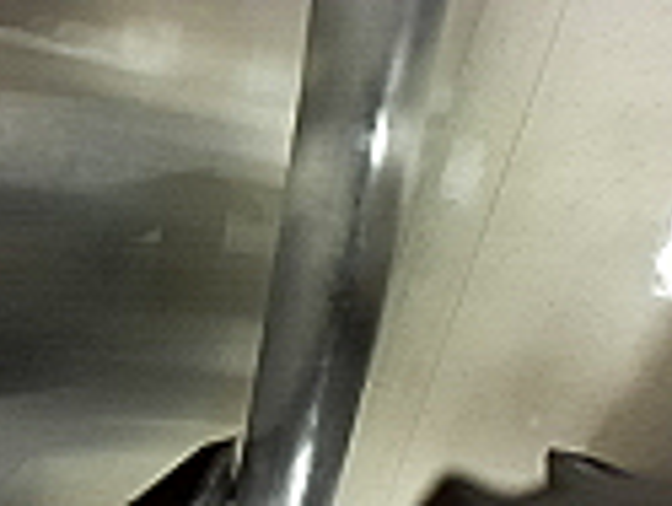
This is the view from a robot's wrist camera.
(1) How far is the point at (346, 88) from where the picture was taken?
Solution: 8.4 centimeters
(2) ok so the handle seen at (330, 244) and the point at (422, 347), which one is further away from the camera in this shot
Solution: the point at (422, 347)
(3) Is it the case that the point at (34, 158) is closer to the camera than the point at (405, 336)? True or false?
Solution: true
